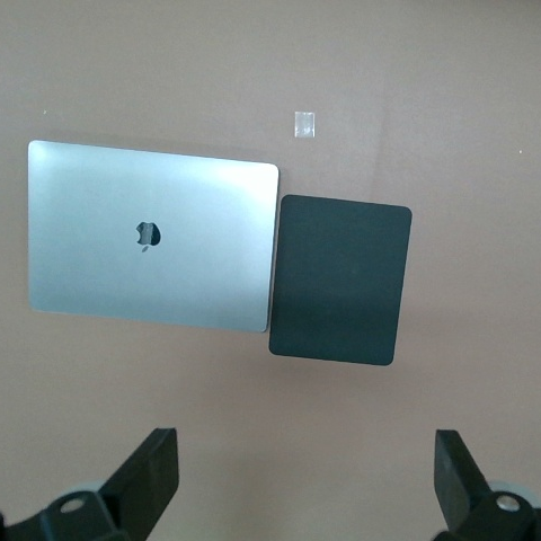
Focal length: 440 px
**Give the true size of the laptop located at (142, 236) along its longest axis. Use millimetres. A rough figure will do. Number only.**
302

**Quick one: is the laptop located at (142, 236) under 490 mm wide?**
Yep

